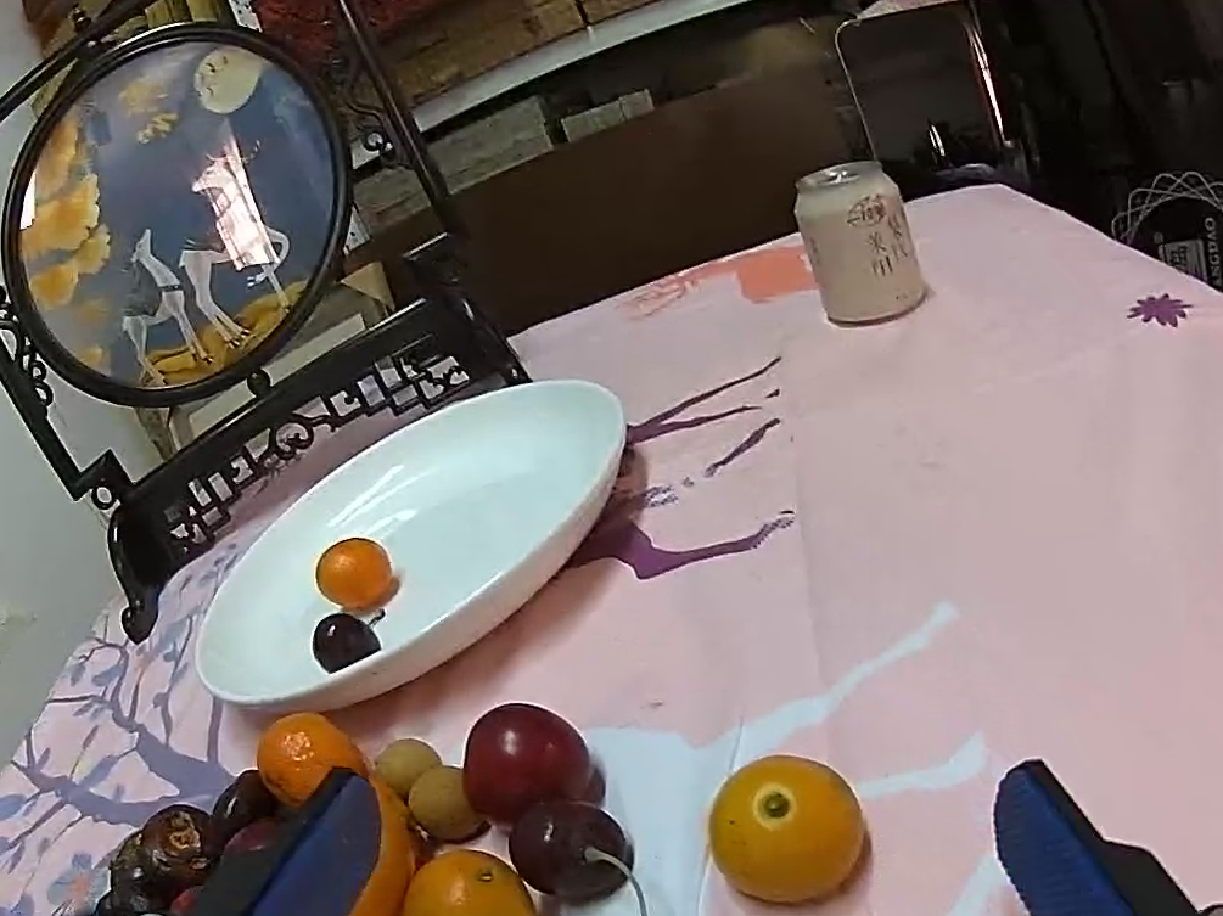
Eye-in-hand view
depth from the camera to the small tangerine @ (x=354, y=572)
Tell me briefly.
About 33.6 centimeters.

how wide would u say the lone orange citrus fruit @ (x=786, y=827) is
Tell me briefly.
3.6 centimeters

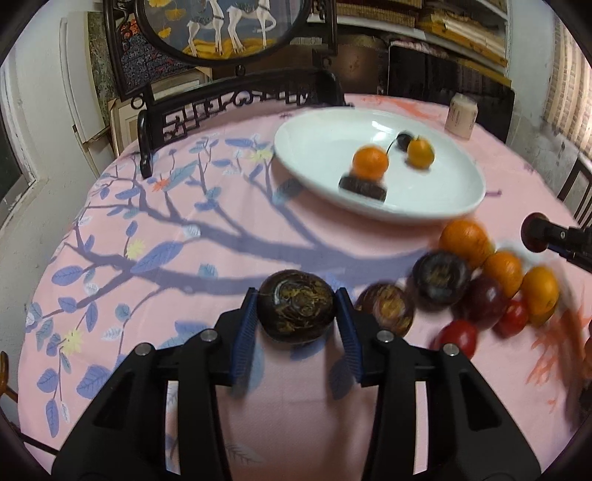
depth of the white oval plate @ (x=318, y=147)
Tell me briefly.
About 27.5 centimeters.

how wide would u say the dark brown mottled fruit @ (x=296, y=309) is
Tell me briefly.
3.8 centimeters

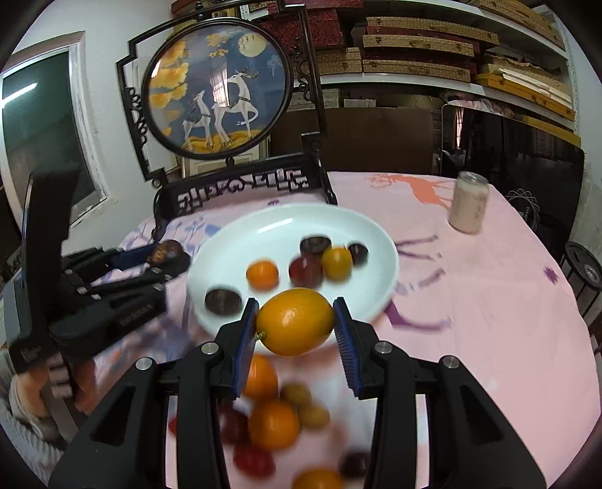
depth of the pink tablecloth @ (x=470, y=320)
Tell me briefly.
About 18.8 centimeters.

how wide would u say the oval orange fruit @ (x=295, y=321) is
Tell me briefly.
3.8 centimeters

